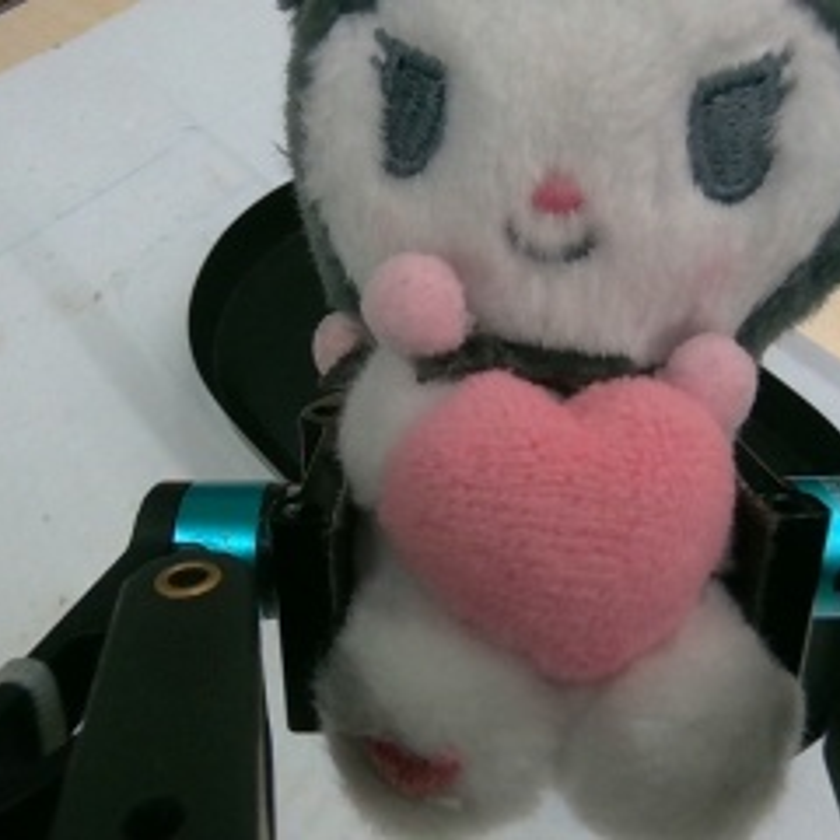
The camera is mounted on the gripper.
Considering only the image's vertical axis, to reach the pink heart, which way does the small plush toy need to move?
down
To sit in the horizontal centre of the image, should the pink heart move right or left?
left
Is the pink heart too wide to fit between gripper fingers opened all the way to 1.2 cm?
Yes
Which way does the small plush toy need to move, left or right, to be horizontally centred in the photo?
left
